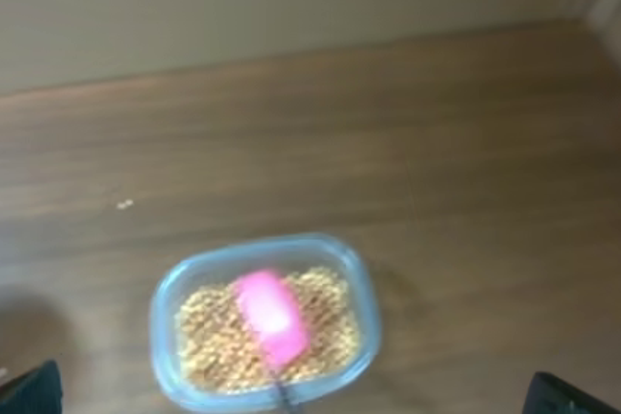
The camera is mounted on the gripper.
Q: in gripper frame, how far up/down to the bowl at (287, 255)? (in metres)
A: 0.115 metres down
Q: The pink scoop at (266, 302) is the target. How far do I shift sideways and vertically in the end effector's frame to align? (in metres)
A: 0.020 metres to the left, then 0.122 metres down
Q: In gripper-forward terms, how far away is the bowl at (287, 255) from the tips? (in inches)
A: around 10.4 inches
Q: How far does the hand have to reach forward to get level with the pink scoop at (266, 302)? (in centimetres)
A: around 21.0 centimetres
